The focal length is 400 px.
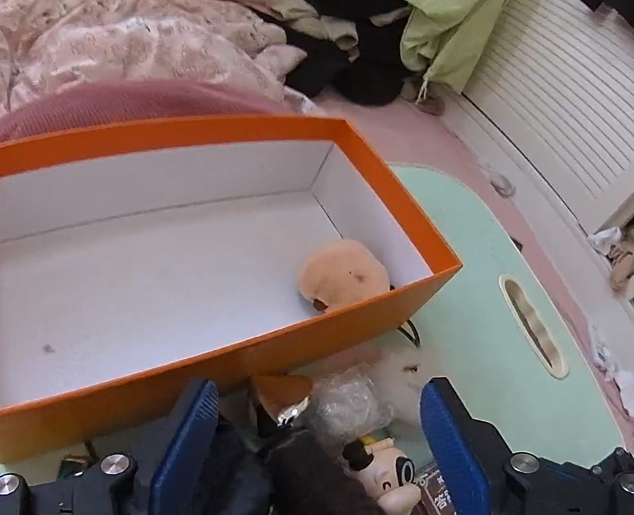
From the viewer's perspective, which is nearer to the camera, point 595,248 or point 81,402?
point 81,402

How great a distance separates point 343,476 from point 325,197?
18.0 centimetres

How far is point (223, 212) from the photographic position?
237 mm

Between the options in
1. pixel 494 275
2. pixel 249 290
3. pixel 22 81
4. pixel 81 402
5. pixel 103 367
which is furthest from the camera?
pixel 22 81

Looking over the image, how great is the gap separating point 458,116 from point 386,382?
1016 millimetres

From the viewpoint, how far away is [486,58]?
2.960ft

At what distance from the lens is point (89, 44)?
0.428m

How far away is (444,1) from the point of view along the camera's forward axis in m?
0.786

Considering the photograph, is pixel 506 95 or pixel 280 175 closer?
pixel 280 175

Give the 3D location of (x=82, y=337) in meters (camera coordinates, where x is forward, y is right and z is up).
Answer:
(0.159, -0.109, -0.036)

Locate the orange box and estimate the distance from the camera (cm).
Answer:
[163, 387], 12.3 cm

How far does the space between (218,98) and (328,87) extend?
67.7cm

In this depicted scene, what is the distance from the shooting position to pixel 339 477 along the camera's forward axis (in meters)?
0.134

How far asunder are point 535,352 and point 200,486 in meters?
0.268

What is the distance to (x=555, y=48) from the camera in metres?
0.724

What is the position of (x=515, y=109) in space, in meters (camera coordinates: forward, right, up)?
(0.854, 0.491, 0.378)

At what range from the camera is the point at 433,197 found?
0.349 meters

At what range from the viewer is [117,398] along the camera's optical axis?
0.110 m
